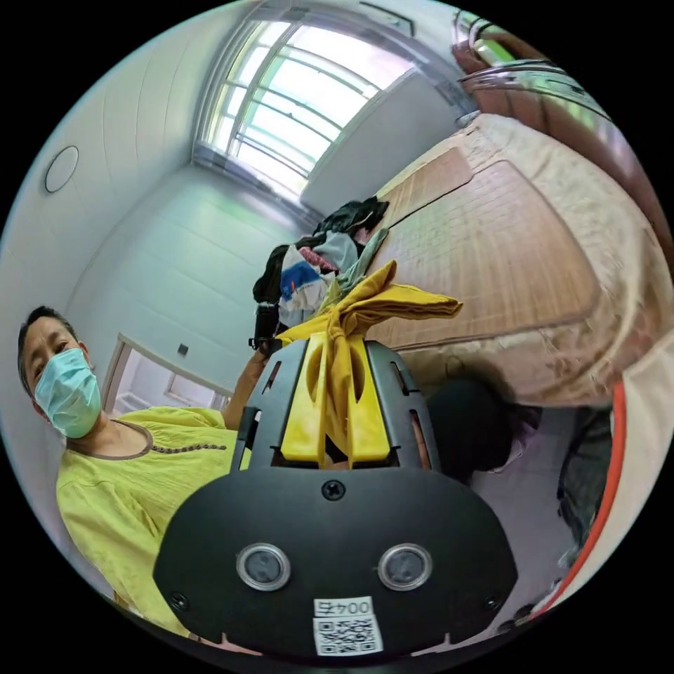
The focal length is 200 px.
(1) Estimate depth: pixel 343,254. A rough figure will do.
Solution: ~1155 mm
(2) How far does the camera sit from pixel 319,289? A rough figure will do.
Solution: ~1168 mm
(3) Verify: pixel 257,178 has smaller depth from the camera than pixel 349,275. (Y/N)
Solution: N
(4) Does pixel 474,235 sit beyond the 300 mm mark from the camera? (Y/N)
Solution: Y
